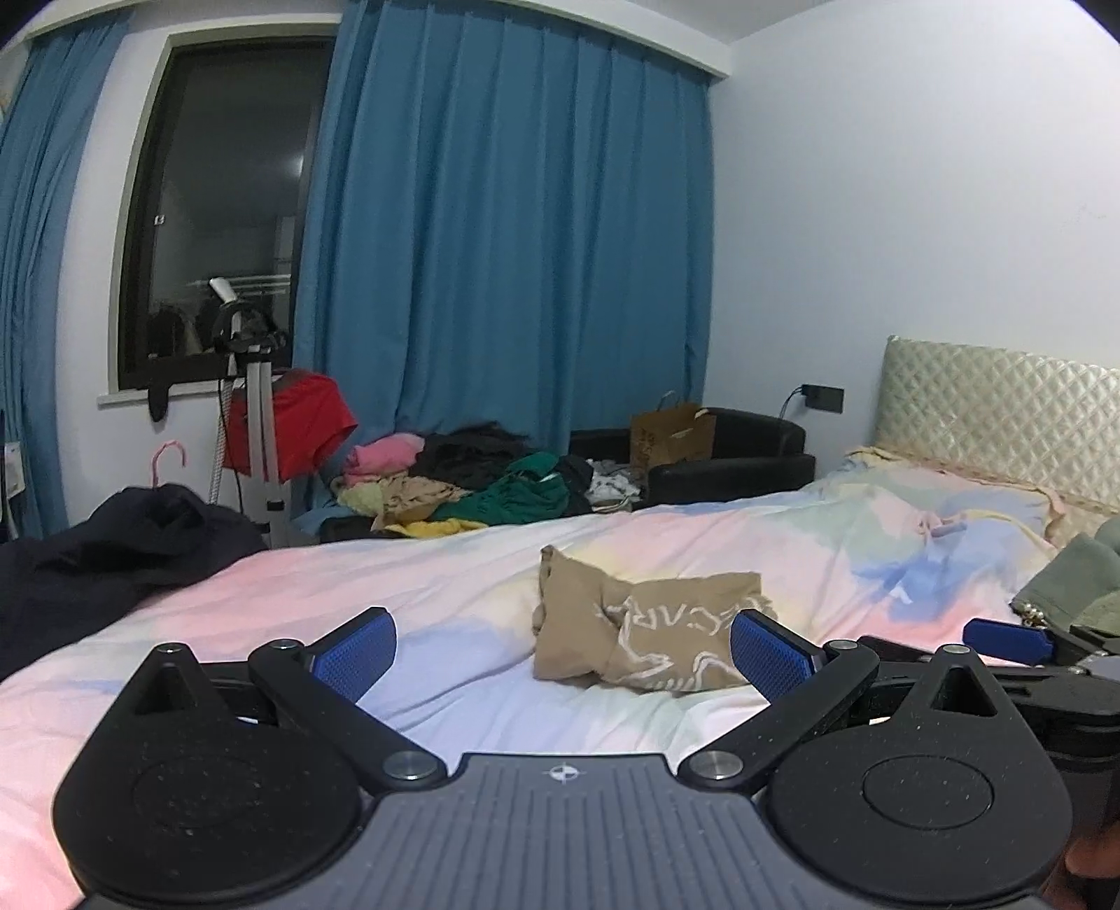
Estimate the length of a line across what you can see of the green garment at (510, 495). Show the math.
Actual span ≈ 41.7 cm
Edges: (432, 519), (563, 480)
Span in the image = √((563 − 432)² + (519 − 480)²) = 137 px
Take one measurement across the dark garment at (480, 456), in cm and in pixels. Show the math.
Actual span ≈ 44.2 cm
Edges: (410, 468), (531, 449)
Span in the image = √((531 − 410)² + (468 − 449)²) = 122 px
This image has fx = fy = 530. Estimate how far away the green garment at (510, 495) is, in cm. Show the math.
Depth = focal length × actual span / span in the image = 530 × 41.7 / 137 = 161.3 cm
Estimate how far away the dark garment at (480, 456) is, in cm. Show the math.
Depth = focal length × actual span / span in the image = 530 × 44.2 / 122 = 192.0 cm
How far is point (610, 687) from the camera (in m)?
0.536
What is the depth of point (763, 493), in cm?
170.1
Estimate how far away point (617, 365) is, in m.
2.212
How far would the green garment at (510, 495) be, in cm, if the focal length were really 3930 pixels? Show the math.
Depth = focal length × actual span / span in the image = 3930 × 41.7 / 137 = 1196.2 cm
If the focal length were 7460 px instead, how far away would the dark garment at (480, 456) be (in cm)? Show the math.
Depth = focal length × actual span / span in the image = 7460 × 44.2 / 122 = 2702.7 cm
